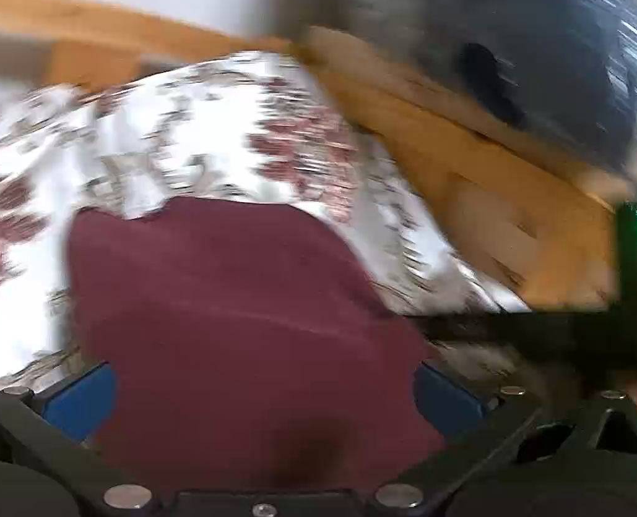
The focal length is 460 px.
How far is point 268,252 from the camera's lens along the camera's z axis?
0.32 meters

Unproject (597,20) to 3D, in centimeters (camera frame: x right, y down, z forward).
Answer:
(28.0, -22.7, 34.9)

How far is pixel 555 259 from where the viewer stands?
473mm

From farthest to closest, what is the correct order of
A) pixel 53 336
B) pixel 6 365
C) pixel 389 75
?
pixel 389 75, pixel 53 336, pixel 6 365

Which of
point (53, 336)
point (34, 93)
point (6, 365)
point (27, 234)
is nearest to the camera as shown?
point (6, 365)

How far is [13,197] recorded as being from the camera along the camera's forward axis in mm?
306

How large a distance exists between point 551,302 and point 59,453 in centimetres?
51.2

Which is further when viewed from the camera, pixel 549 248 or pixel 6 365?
pixel 549 248

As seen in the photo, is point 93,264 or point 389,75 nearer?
point 93,264

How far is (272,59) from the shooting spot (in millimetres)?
558

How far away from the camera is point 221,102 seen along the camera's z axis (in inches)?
19.83

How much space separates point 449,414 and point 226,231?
25.8 centimetres

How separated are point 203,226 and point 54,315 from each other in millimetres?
136

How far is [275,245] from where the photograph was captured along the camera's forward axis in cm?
32.6

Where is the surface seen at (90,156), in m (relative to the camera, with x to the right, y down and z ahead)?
(-0.210, -0.096, 0.387)

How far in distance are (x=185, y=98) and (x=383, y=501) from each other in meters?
0.52

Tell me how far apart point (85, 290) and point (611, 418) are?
11.07 inches

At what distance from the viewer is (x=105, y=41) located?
1.647 ft

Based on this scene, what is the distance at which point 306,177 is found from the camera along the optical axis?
486mm

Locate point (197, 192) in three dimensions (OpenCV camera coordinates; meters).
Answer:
(-0.113, -0.063, 0.423)

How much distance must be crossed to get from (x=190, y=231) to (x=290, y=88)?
275mm

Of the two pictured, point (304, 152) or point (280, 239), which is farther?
point (304, 152)

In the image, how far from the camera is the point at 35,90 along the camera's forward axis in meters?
0.46
